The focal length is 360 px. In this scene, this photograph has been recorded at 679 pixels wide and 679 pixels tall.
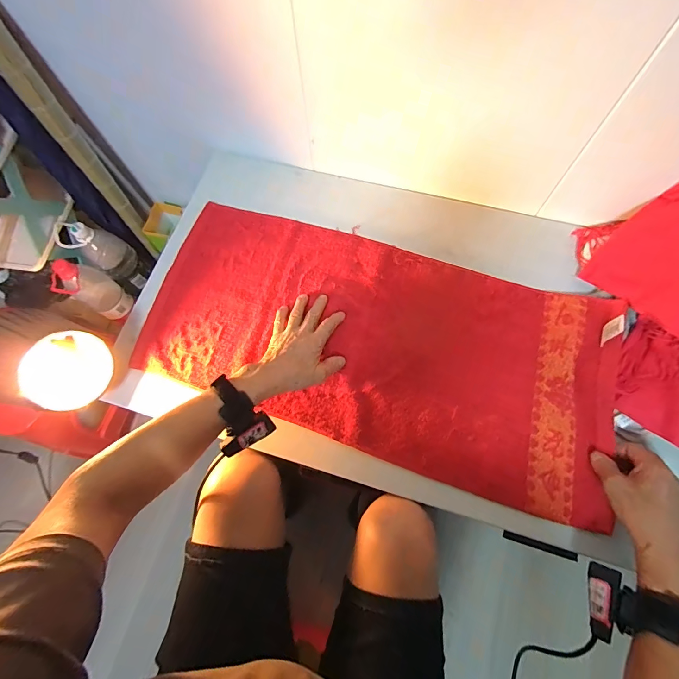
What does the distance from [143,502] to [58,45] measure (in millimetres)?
833

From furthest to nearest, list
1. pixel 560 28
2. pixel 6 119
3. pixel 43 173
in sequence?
pixel 43 173 → pixel 6 119 → pixel 560 28

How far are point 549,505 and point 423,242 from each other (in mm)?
420

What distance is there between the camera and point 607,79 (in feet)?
1.39

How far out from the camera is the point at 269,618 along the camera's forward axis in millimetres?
503

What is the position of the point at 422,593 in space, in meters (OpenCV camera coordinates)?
(0.098, 0.300, 0.423)

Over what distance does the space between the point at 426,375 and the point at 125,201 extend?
73.2 centimetres

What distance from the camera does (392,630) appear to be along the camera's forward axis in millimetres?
430

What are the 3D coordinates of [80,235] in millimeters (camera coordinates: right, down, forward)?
(-549, -220, 759)

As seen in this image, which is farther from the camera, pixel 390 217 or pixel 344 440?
pixel 390 217

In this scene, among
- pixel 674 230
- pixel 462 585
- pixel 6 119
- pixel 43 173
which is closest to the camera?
pixel 674 230

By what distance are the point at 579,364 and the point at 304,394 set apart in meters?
0.40

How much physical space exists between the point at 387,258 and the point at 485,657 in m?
0.86

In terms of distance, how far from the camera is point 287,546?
0.52 meters

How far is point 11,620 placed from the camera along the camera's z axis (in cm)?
21.7

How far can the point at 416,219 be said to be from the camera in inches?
23.84

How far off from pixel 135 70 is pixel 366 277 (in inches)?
29.25

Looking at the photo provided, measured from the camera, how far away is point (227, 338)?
0.55 m

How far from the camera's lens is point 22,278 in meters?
0.84

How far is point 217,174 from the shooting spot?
677 mm

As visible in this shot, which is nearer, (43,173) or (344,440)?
(344,440)

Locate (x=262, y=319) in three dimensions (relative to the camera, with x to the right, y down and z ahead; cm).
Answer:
(-12.0, -3.1, 55.6)
